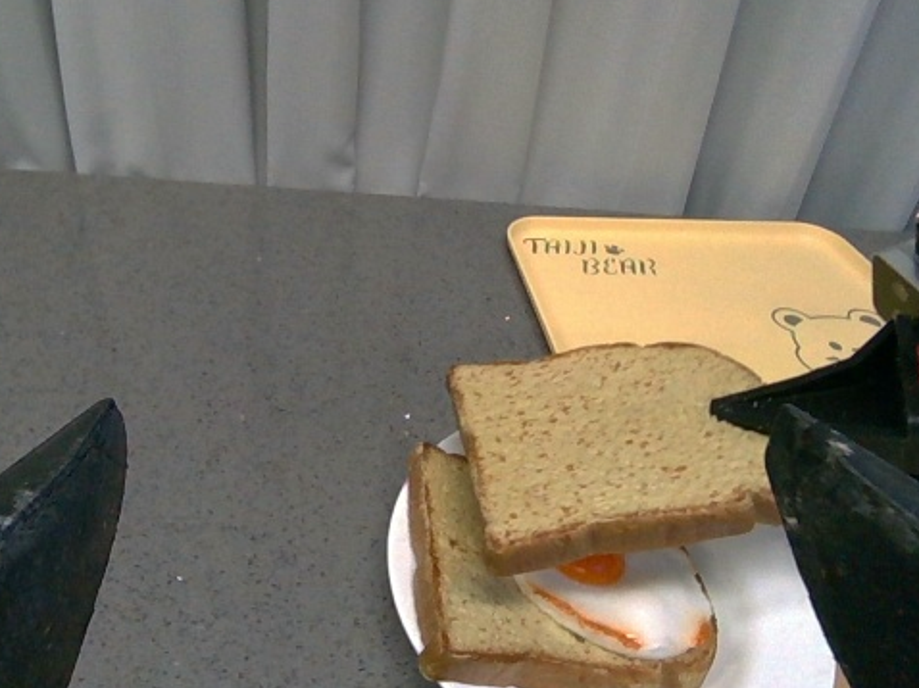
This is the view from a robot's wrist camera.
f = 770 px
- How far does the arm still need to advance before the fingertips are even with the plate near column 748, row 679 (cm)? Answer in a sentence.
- The forward distance from the fingertips along the tool axis to the plate near column 748, row 679 is 12.0 centimetres.
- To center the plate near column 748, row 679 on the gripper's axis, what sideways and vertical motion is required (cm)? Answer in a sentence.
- The alignment correction needed for the plate near column 748, row 679 in the gripper frame is 15.3 centimetres right and 24.3 centimetres down.
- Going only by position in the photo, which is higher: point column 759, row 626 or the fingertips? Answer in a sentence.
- The fingertips are higher in the photo.
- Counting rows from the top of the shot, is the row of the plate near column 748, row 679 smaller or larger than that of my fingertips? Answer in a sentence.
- The row number is larger for the plate near column 748, row 679.
